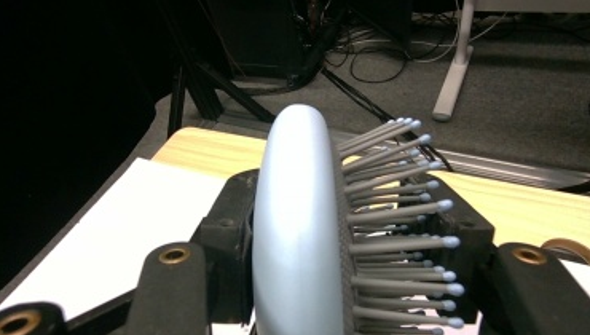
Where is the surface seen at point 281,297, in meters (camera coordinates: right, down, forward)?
(-0.002, 0.024, 0.065)

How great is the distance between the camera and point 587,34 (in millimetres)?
1507

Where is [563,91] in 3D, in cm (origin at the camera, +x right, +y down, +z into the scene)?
(104.1, -29.4, 131.6)

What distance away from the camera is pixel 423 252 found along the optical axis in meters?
0.080

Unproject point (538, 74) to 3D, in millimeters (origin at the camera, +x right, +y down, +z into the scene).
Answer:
(1007, -386, 1410)

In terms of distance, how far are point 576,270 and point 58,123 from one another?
4.084 feet

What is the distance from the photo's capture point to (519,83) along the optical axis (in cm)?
139.6

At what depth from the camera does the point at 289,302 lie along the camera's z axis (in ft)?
0.210

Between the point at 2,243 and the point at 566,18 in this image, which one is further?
the point at 566,18

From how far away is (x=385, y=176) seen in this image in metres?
0.091

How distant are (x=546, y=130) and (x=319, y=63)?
0.991 metres

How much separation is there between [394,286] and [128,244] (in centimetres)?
41.0

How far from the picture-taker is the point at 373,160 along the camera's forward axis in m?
0.094

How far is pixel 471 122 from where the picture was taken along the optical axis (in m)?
1.315

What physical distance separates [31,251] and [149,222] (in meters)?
0.855

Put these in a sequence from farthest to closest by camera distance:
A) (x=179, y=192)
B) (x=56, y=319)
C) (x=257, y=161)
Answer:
(x=257, y=161) → (x=179, y=192) → (x=56, y=319)

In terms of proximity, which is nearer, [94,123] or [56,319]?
[56,319]

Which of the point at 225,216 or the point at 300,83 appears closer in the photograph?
the point at 225,216

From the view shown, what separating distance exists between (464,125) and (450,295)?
1391 millimetres

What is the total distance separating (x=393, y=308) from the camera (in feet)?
0.255

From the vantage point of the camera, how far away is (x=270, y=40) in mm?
1541

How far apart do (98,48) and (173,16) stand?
0.283m

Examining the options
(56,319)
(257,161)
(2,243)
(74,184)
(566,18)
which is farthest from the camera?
(566,18)
